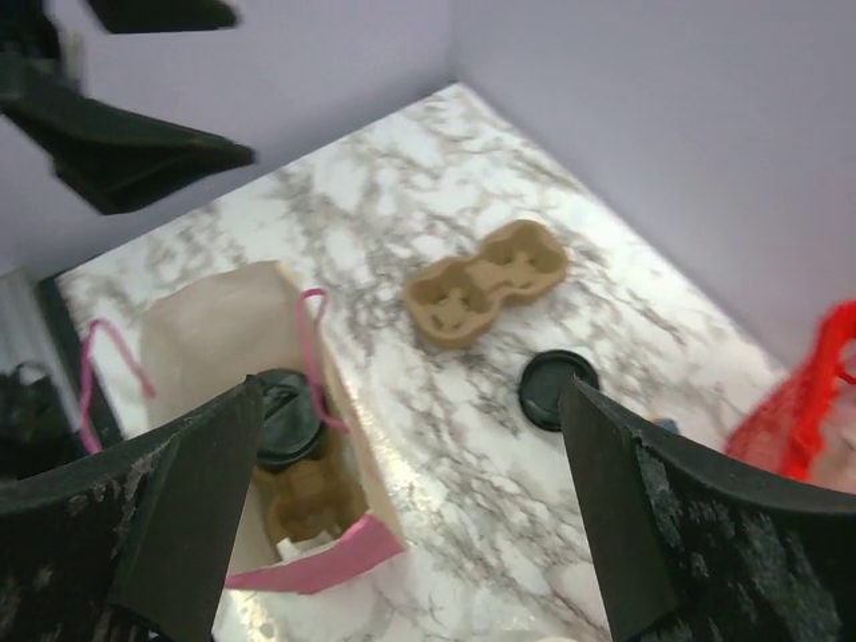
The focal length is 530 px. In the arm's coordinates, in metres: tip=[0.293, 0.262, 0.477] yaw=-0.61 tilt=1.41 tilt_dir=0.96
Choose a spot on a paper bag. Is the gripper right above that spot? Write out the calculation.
Paper bag: pixel (228, 328)
Spot straight below the gripper: (425, 568)
Error right in the image ≈ -0.166 m
Error up in the image ≈ 0.169 m
Image right, in the arm's axes = (cos(yaw), sin(yaw)) = (cos(-0.61), sin(-0.61)) = (0.820, -0.573)
Image up, in the arm's axes = (-sin(yaw), cos(yaw)) = (0.573, 0.820)
Move = error right × image right + error up × image up = -0.166 × (0.820, -0.573) + 0.169 × (0.573, 0.820) = (-0.039, 0.234) m
Goal = tip + move = (0.293, 0.262) + (-0.039, 0.234) = (0.254, 0.496) m
Distance to move = √((-0.039)² + 0.234²) = 0.237 m
Lined up (within 0.02 m)? 0.237 ≥ 0.02, so no
